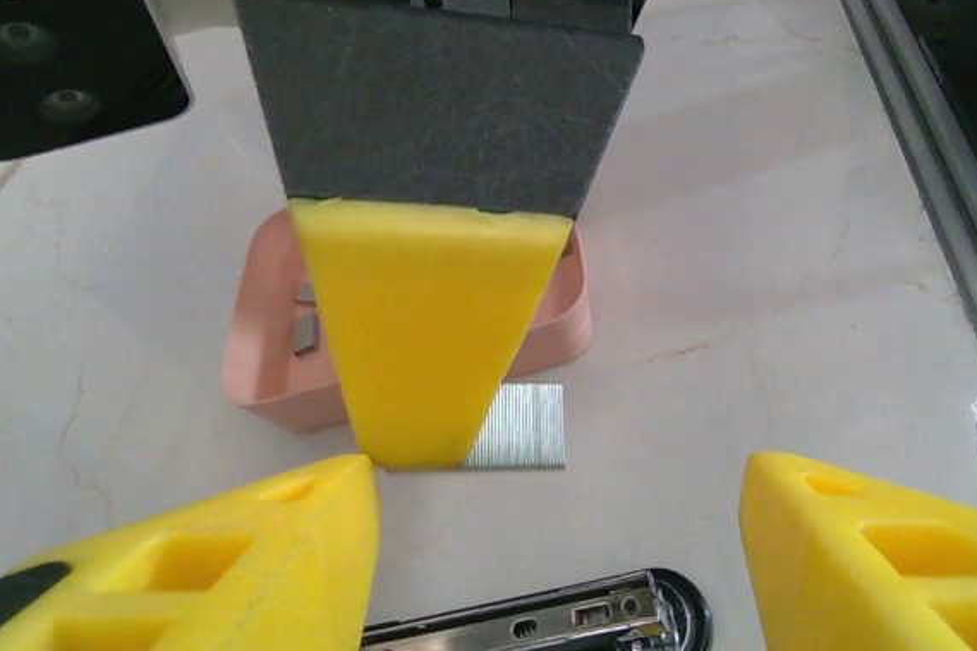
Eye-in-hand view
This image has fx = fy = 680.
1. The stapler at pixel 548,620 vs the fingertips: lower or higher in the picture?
Lower.
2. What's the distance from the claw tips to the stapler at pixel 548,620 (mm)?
About 164 millimeters.
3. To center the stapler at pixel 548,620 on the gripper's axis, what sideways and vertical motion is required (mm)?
Left 2 millimeters / down 144 millimeters.
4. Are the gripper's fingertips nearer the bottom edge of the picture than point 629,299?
Yes.
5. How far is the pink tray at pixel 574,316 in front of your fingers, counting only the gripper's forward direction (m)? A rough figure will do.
About 0.18 meters.
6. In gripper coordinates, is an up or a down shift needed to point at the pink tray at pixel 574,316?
Down.
